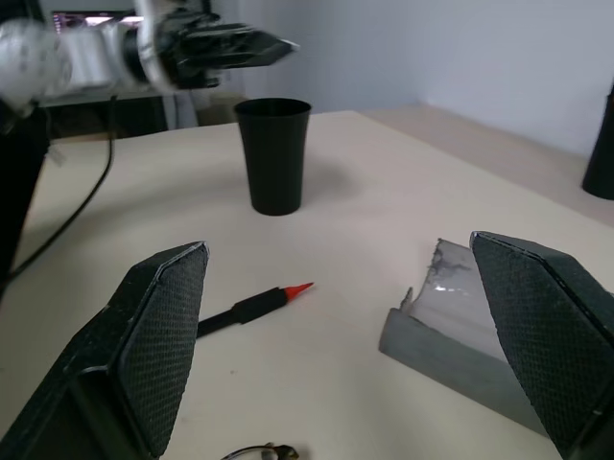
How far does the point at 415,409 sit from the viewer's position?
22.8 centimetres

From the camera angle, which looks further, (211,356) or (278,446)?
(211,356)

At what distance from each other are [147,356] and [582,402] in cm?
7.3

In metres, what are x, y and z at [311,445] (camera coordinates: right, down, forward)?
(0.003, 0.120, 0.210)

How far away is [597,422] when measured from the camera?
6.0 cm

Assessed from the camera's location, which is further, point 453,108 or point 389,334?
point 453,108

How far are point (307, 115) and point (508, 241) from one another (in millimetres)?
323

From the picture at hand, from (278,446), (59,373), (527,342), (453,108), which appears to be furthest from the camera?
(453,108)

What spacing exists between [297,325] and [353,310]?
4.6 cm

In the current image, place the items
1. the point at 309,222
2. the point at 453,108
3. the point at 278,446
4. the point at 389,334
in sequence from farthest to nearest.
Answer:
the point at 453,108, the point at 309,222, the point at 389,334, the point at 278,446

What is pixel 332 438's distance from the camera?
213 millimetres

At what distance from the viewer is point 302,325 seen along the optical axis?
0.939 feet

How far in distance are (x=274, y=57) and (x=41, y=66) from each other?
0.183m

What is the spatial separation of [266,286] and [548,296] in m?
0.268

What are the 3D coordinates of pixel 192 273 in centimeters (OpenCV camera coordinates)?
(-2.7, 1.0, 8.9)

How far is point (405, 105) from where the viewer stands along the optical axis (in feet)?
2.803

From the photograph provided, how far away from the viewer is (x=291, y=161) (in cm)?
39.4

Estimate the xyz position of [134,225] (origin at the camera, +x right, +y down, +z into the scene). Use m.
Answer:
(-0.182, -0.005, 0.403)

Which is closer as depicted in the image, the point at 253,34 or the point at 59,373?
the point at 59,373

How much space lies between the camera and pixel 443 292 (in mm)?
311

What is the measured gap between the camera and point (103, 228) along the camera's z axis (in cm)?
39.6

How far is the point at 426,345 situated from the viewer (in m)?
0.239

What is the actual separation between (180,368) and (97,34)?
1.086 feet
